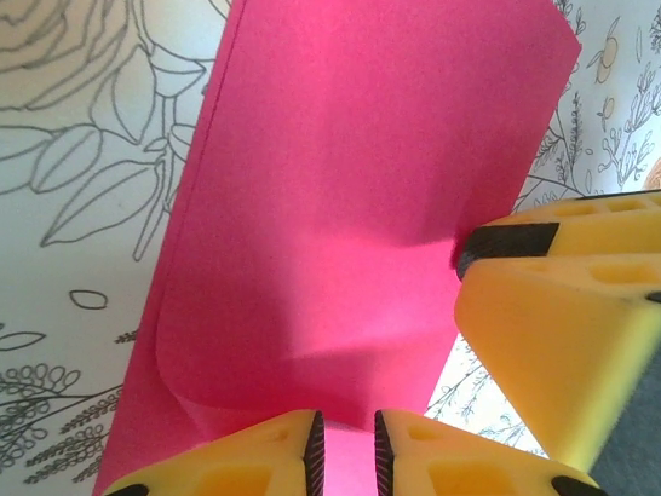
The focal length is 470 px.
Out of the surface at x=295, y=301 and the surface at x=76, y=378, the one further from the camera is the surface at x=295, y=301.
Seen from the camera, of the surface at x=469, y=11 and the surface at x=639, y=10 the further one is the surface at x=639, y=10.
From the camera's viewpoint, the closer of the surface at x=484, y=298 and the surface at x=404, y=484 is the surface at x=404, y=484.
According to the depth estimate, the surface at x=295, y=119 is eight centimetres from the camera.
